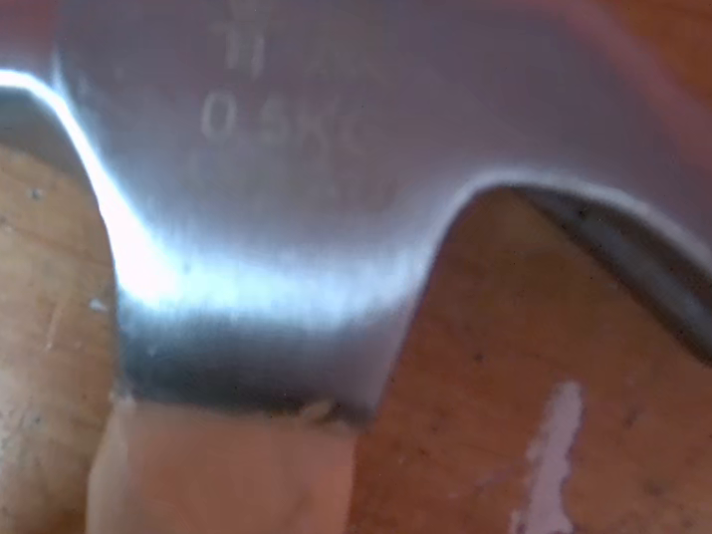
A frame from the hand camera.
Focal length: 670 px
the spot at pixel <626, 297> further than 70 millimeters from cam Yes
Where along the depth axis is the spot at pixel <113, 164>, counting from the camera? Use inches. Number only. 2.4
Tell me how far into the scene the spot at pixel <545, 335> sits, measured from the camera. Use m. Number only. 0.101
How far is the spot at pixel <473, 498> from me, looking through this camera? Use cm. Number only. 10.3
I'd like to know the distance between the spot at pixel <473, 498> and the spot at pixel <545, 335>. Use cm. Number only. 2.4
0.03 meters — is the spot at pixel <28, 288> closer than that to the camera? No
